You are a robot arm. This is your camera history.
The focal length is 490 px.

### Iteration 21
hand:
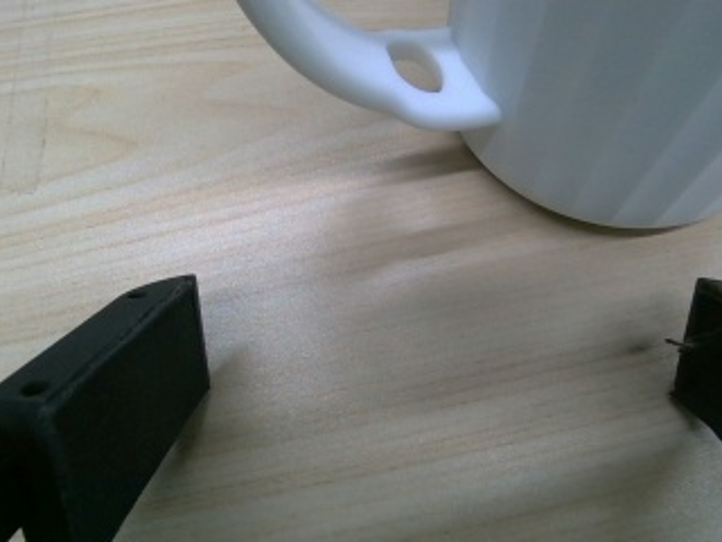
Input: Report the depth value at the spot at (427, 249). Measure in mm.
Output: 111
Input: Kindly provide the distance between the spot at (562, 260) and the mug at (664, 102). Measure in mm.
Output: 43
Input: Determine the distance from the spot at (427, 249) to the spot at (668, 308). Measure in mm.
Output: 54
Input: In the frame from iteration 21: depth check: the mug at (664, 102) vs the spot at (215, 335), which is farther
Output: spot at (215, 335)
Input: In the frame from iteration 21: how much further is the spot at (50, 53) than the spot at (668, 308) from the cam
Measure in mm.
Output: 48

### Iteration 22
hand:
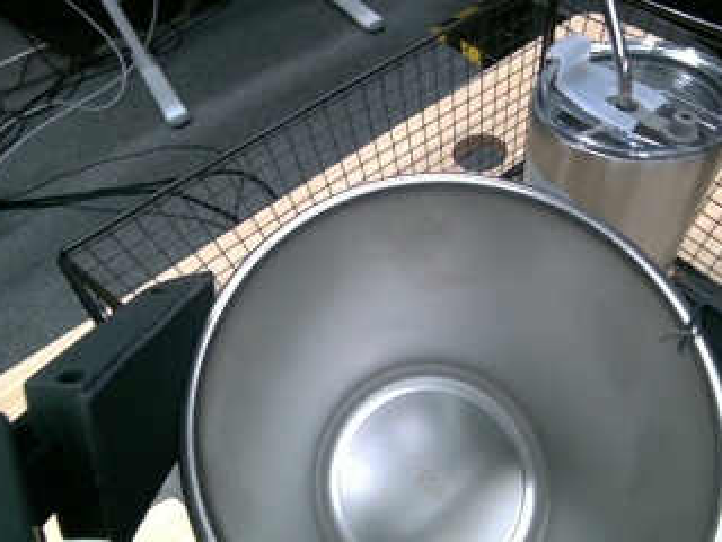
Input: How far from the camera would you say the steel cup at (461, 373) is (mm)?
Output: 111
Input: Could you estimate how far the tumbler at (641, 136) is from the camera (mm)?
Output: 193
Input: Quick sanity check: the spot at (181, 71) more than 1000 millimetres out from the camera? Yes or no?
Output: yes
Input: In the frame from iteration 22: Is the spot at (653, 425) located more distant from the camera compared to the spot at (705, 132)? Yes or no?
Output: no
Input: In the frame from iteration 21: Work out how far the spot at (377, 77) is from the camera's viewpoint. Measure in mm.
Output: 87
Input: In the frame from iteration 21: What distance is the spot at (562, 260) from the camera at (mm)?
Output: 107
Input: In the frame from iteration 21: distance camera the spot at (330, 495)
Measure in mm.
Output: 90
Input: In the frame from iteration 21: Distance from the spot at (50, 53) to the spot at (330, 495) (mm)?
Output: 147
